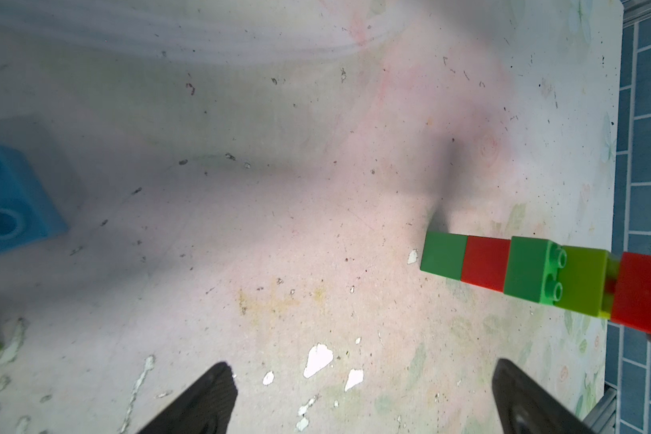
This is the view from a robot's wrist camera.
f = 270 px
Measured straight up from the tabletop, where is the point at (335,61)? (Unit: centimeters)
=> Roughly 0.0 centimetres.
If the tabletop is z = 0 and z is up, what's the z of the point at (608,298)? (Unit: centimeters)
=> Roughly 11.3 centimetres.
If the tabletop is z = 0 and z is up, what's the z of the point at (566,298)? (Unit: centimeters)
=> Roughly 9.9 centimetres.
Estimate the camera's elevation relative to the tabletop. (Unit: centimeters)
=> Roughly 15.7 centimetres.
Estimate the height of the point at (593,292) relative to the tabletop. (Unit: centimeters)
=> Roughly 10.9 centimetres.
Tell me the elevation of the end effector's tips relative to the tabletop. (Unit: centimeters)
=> Roughly 8.0 centimetres.
